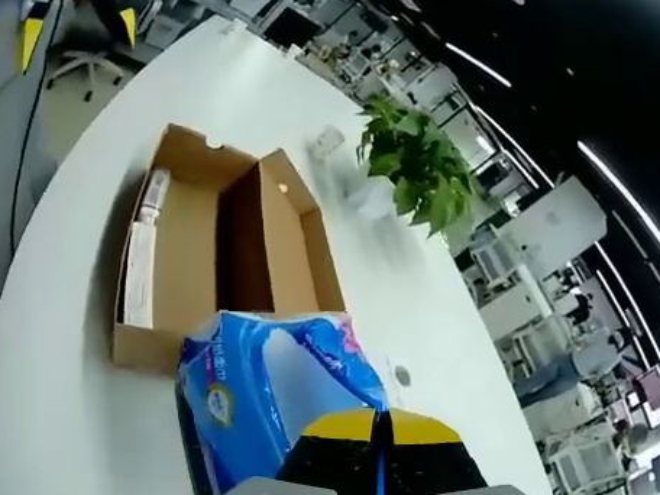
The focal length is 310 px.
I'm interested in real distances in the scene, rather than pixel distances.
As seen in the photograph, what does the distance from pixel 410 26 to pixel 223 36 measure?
6.109 metres

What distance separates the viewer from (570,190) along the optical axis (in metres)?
4.272

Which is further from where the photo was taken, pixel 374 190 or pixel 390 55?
pixel 390 55

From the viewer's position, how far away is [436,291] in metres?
0.824

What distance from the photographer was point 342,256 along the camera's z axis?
609mm

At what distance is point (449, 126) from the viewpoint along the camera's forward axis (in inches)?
210.52

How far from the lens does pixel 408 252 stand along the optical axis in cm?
85.9

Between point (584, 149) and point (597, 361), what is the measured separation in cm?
311.5

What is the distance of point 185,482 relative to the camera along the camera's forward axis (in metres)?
0.195

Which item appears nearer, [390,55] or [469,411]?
[469,411]

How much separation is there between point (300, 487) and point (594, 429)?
3018 millimetres

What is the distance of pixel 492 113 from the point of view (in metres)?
4.885

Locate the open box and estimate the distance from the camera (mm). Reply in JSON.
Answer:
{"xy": [216, 248], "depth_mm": 405}

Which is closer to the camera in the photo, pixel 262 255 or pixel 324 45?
pixel 262 255

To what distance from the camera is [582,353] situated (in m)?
1.822

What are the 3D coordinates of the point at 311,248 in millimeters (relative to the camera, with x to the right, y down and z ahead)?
(-30, 1, 509)

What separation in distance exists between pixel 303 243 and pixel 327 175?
0.343 m

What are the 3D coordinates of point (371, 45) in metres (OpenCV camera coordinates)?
(0.686, -4.381, 5.536)
